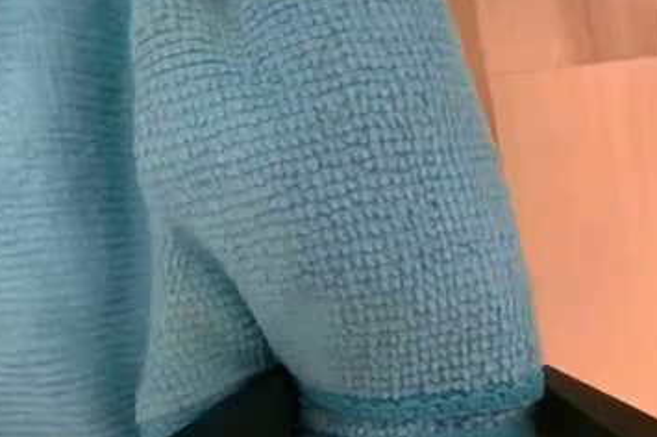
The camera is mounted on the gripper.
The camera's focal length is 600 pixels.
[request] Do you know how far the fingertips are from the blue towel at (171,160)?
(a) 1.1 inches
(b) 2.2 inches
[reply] (b)
